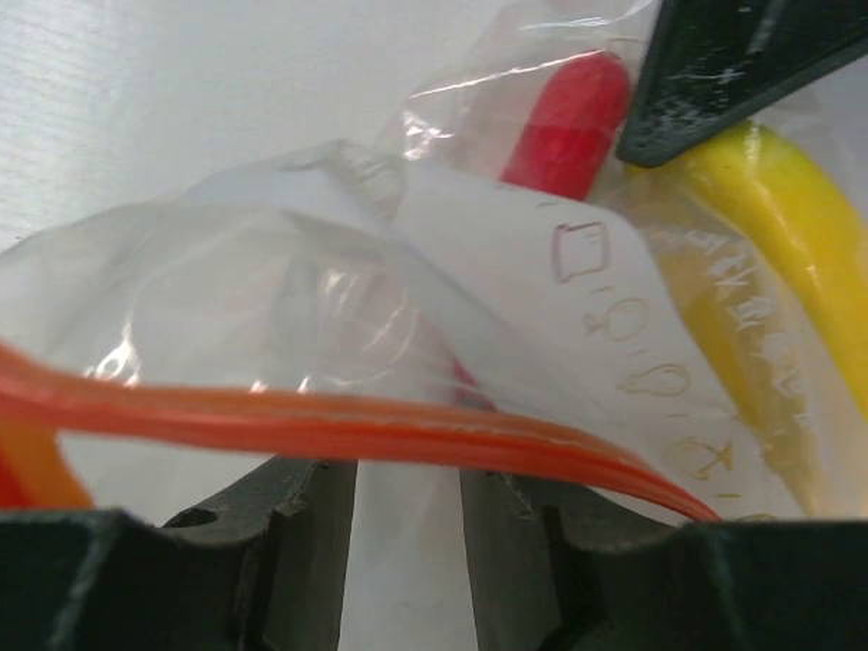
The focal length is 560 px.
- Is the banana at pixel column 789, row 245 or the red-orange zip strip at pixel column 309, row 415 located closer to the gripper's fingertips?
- the red-orange zip strip
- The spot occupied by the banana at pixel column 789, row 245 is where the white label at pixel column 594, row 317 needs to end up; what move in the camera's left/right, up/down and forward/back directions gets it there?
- right by 7.0 cm, up by 2.2 cm, forward by 4.6 cm
